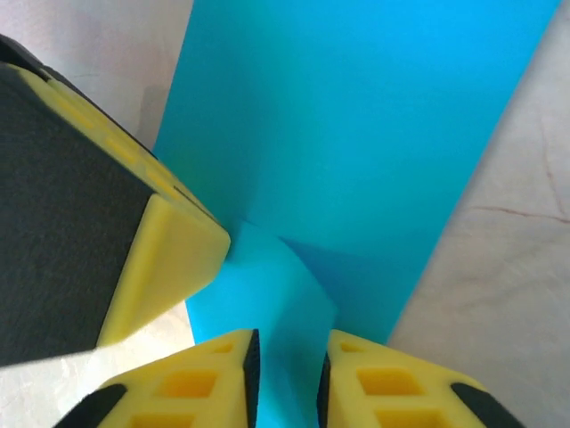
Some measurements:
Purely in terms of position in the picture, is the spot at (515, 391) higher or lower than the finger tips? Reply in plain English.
The spot at (515, 391) is lower in the picture.

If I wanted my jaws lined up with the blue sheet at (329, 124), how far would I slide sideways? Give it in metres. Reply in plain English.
The left/right displacement of the blue sheet at (329, 124) relative to the tool tip is 0.01 metres to the right.

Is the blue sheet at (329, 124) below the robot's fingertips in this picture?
No.

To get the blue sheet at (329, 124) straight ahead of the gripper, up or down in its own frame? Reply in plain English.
In gripper coordinates, pointing straight at the blue sheet at (329, 124) requires the gripper to move up.

